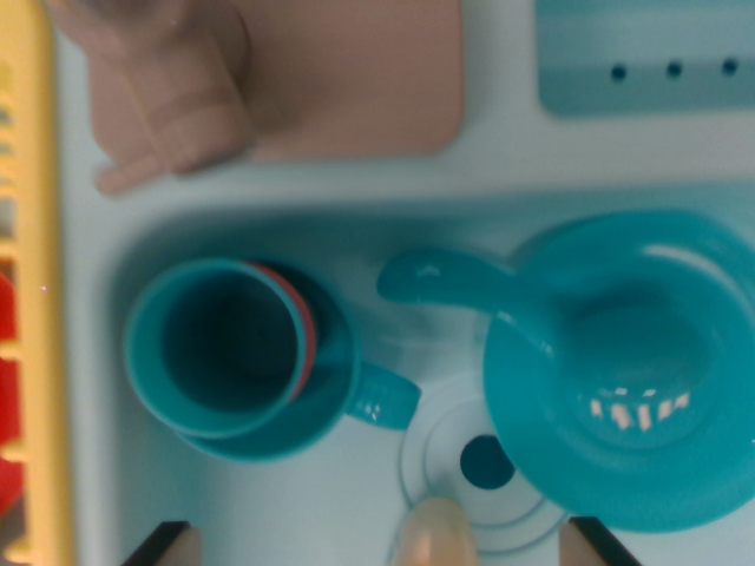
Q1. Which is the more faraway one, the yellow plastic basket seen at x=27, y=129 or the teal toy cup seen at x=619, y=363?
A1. teal toy cup

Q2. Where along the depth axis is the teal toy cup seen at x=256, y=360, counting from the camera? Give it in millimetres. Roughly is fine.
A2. 223

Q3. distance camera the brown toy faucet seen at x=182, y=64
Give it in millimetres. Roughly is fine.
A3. 123

